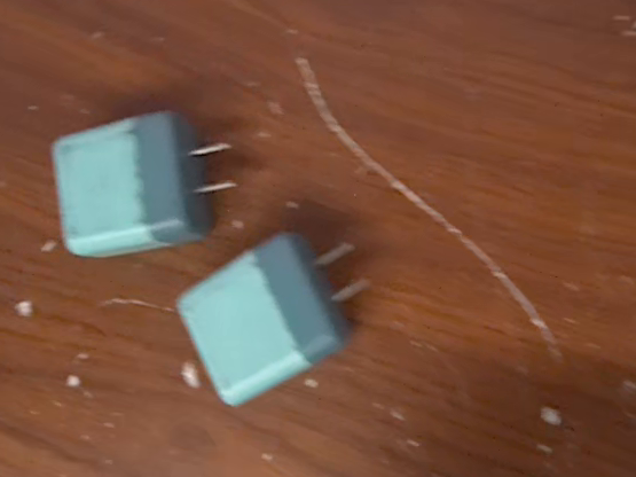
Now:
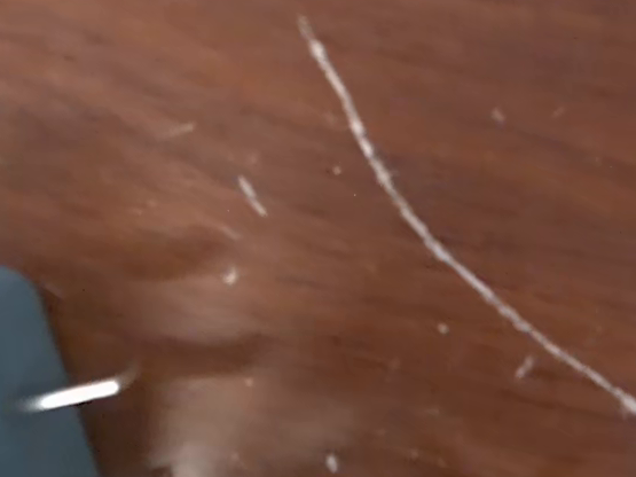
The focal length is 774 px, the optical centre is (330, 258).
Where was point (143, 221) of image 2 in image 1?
[237, 113]
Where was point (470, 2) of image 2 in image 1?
[348, 49]
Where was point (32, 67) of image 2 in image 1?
[208, 60]
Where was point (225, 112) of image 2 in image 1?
[269, 78]
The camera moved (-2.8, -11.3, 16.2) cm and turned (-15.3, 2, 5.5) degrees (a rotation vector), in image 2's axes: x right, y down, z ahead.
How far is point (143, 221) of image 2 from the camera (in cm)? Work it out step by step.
Match in image 1: (237, 113)
Lens distortion: small, but non-square pixels can throw off triangulation
Depth by eye ≈ 9.5 cm
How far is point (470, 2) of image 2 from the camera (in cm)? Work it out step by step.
Match in image 1: (348, 49)
Lens distortion: small, but non-square pixels can throw off triangulation
Depth by eye ≈ 8.5 cm
